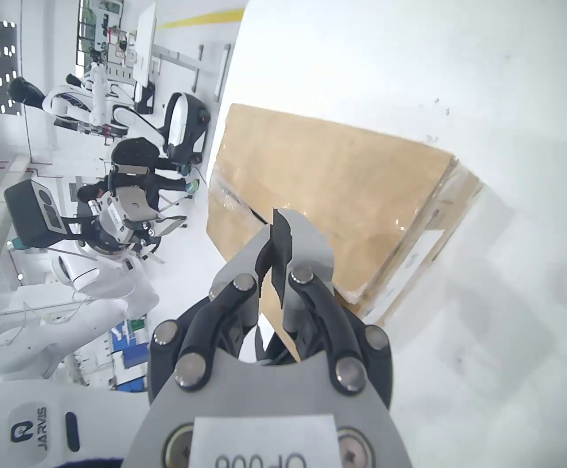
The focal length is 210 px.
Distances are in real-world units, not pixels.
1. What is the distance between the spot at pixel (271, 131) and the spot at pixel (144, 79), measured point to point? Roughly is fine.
~1992 mm
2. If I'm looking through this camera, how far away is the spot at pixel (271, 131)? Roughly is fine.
~235 mm
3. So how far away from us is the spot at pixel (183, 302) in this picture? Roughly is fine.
~2958 mm
